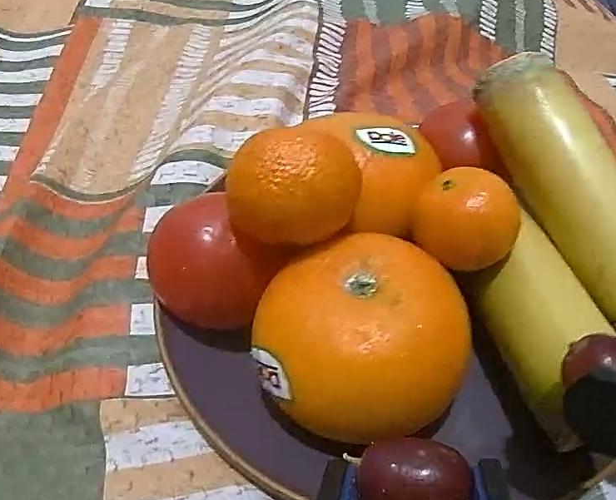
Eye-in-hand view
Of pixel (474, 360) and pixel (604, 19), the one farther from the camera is pixel (604, 19).
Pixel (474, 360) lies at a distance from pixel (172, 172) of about 15 centimeters.
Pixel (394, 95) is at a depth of 29 centimeters.
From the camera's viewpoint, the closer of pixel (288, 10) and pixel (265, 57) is pixel (265, 57).
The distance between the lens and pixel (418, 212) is 15 centimeters.
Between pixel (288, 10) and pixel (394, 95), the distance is 11 centimeters.
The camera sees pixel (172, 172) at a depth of 22 centimeters.
